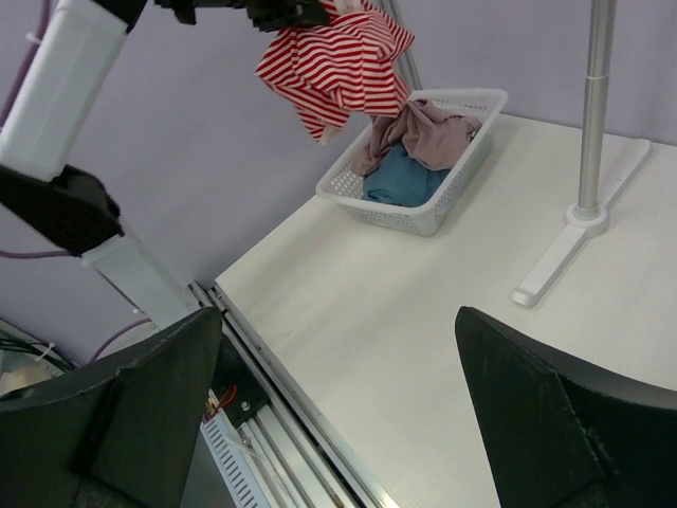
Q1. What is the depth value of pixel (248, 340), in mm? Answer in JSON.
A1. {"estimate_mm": 766}

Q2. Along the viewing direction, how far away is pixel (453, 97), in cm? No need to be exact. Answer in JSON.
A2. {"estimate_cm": 85}

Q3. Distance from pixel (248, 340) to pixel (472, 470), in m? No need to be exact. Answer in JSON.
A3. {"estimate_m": 0.44}

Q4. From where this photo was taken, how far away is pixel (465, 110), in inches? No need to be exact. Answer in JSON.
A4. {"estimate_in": 33}

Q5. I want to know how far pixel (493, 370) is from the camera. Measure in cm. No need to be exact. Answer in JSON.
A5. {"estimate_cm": 11}

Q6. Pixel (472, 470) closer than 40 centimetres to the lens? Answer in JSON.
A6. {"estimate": false}

